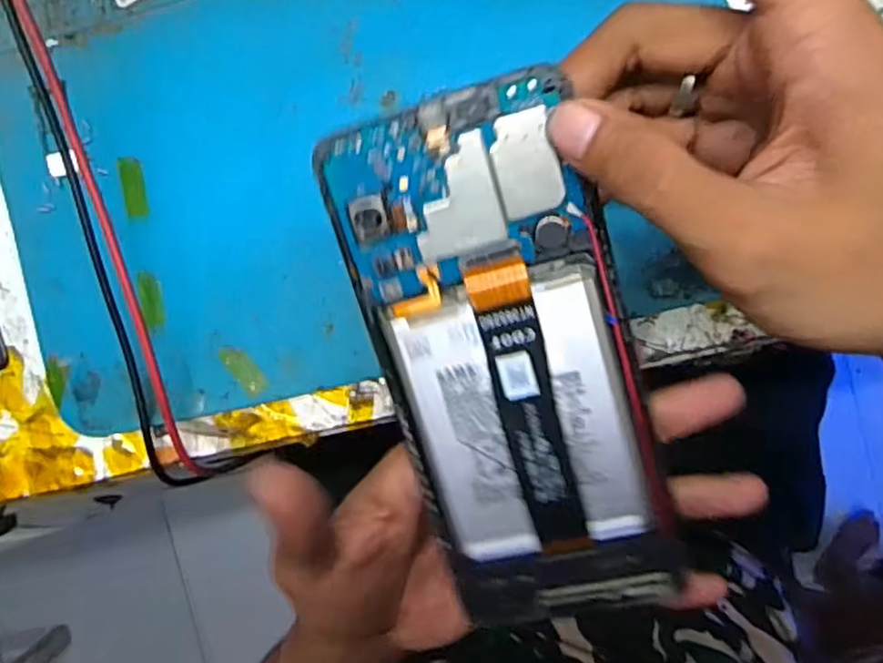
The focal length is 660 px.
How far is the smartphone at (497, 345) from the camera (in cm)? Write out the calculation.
Edge pixels: (436, 93), (576, 611)
True size across the view: about 15.5 cm
Apparent size = sqrt((576 - 436)^2 + (611 - 93)^2) = 537 px
Distance from the camera = focal length * true size / apparent size = 660 * 15.5 / 537 = 19.1 cm
